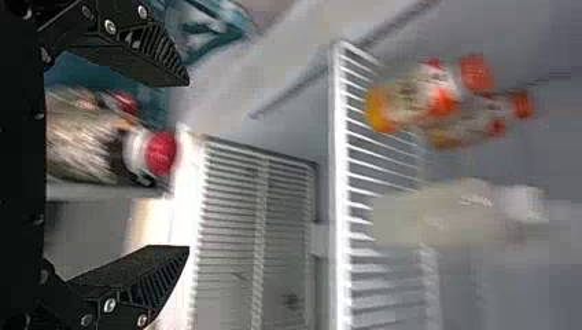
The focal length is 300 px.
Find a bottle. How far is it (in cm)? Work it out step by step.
Pixel: (417, 99)
Edge pixels: (415, 67), (440, 120)
Size in pixels = √((440 - 415)² + (120 - 67)²) = 59 px
Physical size ≈ 6.6 cm
Depth = focal length · physical size / size in pixels = 300 · 6.6 / 59 = 33.6 cm
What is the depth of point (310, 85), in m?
0.505
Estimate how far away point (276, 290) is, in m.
0.767
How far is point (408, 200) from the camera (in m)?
0.305
